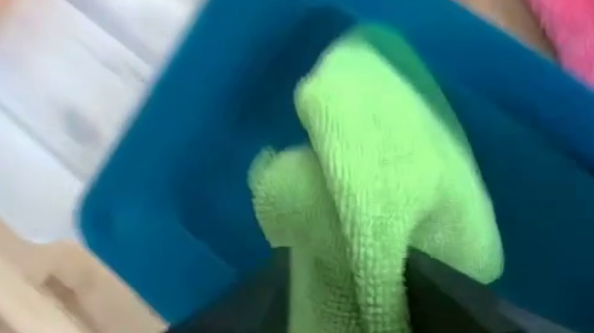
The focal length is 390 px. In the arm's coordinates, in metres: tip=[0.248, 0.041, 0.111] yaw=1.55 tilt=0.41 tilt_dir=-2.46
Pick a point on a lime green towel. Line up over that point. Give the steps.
Lime green towel: at (377, 184)
Spot straight below the gripper: (347, 262)
Offset right in the picture ≈ 0.009 m
Offset up in the picture ≈ 0.022 m
Picture right, in the arm's axes = (cos(yaw), sin(yaw)) = (cos(1.55), sin(1.55)) = (0.021, 1.000)
Picture up, in the arm's axes = (-sin(yaw), cos(yaw)) = (-1.000, 0.021)
Move = offset right × picture right + offset up × picture up = 0.009 × (0.021, 1.000) + 0.022 × (-1.000, 0.021) = (-0.022, 0.009) m
Goal = tip + move = (0.248, 0.041) + (-0.022, 0.009) = (0.226, 0.050) m
Length of the move = √((-0.022)² + 0.009²) = 0.024 m
Lined up before moving (within 0.02 m)? 0.024 ≥ 0.02, so no
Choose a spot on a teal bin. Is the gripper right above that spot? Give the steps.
Teal bin: at (159, 184)
Spot straight below the gripper: (347, 262)
Offset right in the picture ≈ -0.130 m
Offset up in the picture ≈ 0.019 m
Picture right, in the arm's axes = (cos(yaw), sin(yaw)) = (cos(1.55), sin(1.55)) = (0.021, 1.000)
Picture up, in the arm's axes = (-sin(yaw), cos(yaw)) = (-1.000, 0.021)
Move = offset right × picture right + offset up × picture up = -0.130 × (0.021, 1.000) + 0.019 × (-1.000, 0.021) = (-0.022, -0.130) m
Goal = tip + move = (0.248, 0.041) + (-0.022, -0.130) = (0.226, -0.089) m
Length of the move = √((-0.022)² + (-0.130)²) = 0.132 m
Lined up (within 0.02 m)? 0.132 ≥ 0.02, so no
